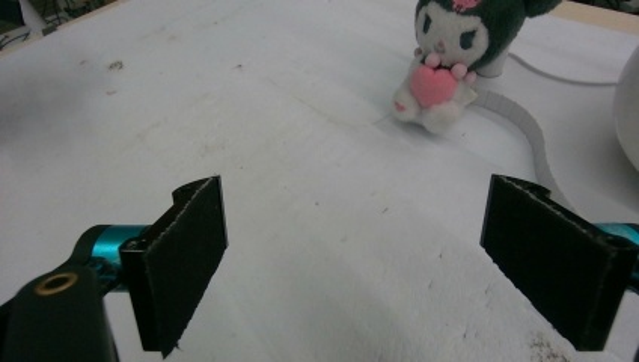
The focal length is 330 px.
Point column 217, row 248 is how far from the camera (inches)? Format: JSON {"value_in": 3.7}
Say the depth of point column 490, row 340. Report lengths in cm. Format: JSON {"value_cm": 15.6}
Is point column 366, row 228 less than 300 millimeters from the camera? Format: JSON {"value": true}
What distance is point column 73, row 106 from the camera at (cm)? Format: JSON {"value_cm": 33.3}
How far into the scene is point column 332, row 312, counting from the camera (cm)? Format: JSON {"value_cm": 17.2}
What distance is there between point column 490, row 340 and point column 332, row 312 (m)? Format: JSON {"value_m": 0.077}
